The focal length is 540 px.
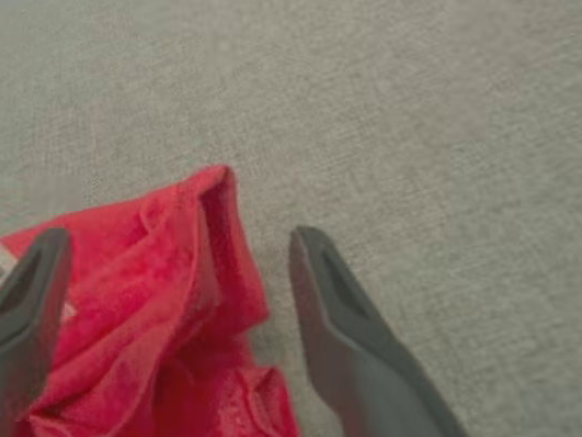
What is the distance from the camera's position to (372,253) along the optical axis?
0.155m

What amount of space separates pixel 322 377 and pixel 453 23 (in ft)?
0.507

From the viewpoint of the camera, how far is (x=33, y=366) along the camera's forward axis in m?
0.077

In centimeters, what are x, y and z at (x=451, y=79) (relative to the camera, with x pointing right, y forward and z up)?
(5.0, 18.6, 4.5)

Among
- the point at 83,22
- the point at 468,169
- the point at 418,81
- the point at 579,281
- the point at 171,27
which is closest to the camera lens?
the point at 579,281

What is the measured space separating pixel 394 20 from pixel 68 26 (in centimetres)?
17.7

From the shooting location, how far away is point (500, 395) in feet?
0.430

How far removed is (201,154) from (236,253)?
2.60 inches

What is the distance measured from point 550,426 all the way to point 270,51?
15.3cm

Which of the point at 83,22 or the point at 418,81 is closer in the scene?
the point at 418,81

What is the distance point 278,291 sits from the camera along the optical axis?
0.153 m

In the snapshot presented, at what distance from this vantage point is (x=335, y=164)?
0.174 meters

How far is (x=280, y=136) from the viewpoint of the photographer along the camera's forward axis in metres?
0.186

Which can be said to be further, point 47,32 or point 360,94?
point 47,32

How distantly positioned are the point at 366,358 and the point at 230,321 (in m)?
0.066

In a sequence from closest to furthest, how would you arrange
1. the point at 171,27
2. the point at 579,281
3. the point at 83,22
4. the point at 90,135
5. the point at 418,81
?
the point at 579,281
the point at 418,81
the point at 90,135
the point at 171,27
the point at 83,22

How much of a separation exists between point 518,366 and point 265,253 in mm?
67

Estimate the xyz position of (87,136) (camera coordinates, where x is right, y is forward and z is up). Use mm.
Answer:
(-83, 210, 34)

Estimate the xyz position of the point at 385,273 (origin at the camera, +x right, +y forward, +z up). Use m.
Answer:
(0.024, 0.151, -0.014)

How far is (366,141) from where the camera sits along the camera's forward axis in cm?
17.7

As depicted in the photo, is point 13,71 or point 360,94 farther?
point 13,71

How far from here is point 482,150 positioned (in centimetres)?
16.8

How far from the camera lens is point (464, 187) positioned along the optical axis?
162mm
